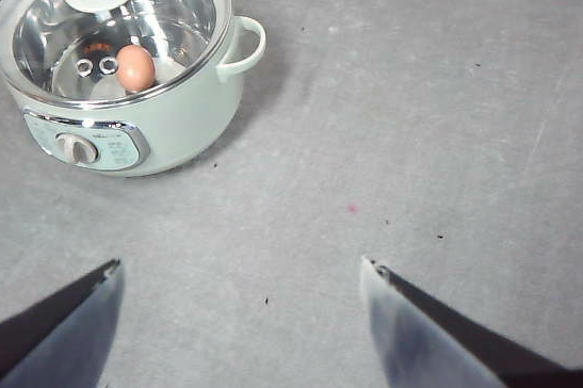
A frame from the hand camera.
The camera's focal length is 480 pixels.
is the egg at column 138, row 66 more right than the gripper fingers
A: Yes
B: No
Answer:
B: No
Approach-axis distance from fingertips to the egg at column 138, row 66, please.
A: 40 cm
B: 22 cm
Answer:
A: 40 cm
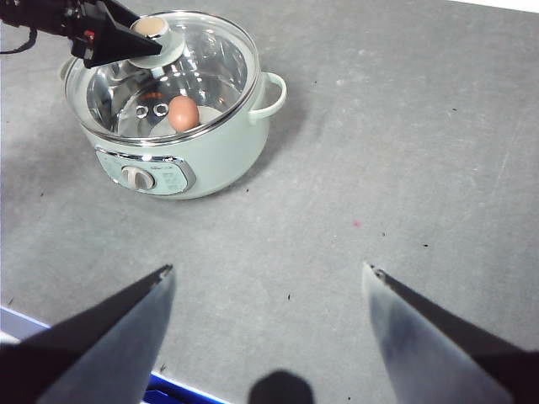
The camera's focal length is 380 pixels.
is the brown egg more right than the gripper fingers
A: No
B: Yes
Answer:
A: No
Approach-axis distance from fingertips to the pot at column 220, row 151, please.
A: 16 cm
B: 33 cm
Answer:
B: 33 cm
